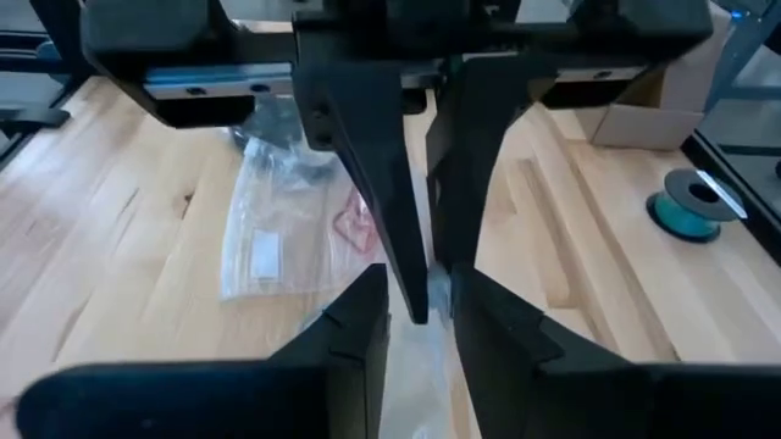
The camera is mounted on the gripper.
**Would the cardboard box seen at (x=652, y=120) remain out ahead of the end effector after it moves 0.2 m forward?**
Yes

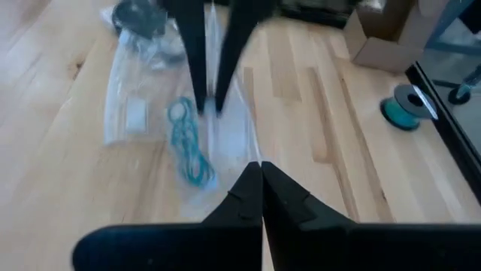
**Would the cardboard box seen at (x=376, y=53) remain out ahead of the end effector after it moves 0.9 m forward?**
No

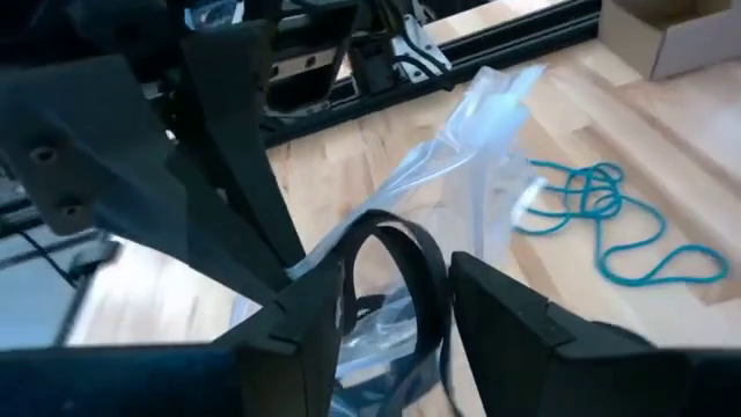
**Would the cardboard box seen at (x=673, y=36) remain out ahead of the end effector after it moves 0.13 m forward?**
Yes

